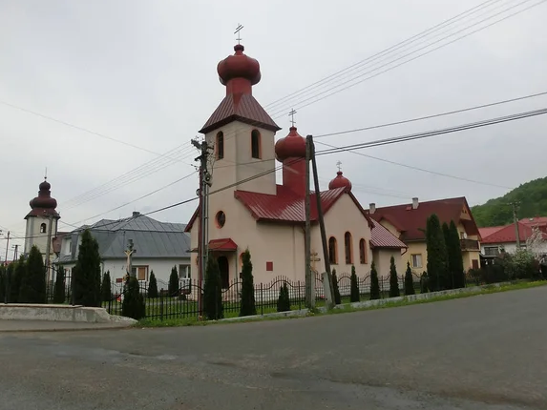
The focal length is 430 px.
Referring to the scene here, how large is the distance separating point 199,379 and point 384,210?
41.0 m

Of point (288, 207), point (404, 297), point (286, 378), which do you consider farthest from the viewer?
point (288, 207)

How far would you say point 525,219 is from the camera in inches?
2404

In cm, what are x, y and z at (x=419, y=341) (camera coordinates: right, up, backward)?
(300, -282, -887)

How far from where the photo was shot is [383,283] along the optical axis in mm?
26215

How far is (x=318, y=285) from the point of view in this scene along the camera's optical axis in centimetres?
2181

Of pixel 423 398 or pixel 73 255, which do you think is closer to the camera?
pixel 423 398

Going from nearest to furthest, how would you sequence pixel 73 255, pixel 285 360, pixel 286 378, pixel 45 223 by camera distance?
1. pixel 286 378
2. pixel 285 360
3. pixel 73 255
4. pixel 45 223

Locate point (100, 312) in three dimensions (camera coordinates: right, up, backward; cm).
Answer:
(-562, -349, -1396)

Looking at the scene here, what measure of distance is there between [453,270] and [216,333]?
1902 cm

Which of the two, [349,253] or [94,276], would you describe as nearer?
[94,276]

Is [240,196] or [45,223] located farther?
[45,223]

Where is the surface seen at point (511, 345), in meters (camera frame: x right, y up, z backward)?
(4.51, -2.67, -8.19)

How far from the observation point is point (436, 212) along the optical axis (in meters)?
40.4

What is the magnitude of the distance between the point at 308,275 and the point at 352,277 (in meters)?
3.85

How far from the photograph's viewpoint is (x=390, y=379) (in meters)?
6.01

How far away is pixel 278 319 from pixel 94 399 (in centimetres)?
1015

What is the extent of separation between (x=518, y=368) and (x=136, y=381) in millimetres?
5605

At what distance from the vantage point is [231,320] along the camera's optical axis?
14.6 meters

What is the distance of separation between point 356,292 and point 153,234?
2100 cm

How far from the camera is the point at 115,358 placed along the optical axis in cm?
802

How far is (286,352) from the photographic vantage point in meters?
8.21

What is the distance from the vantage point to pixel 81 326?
13.2m
